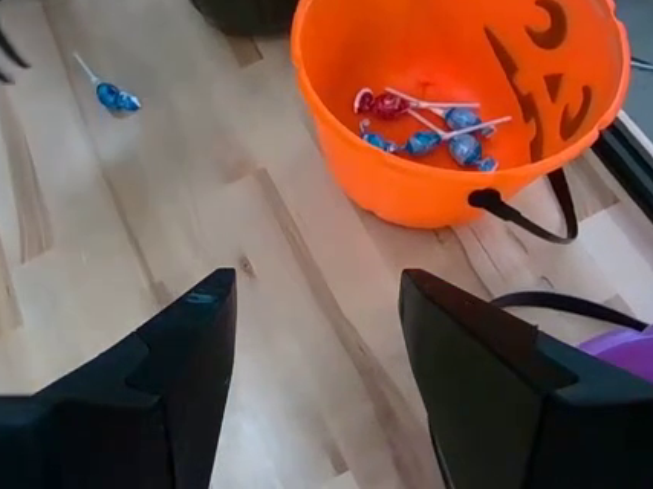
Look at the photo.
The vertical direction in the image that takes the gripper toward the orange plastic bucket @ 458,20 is up.
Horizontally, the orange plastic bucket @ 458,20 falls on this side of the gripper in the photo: right
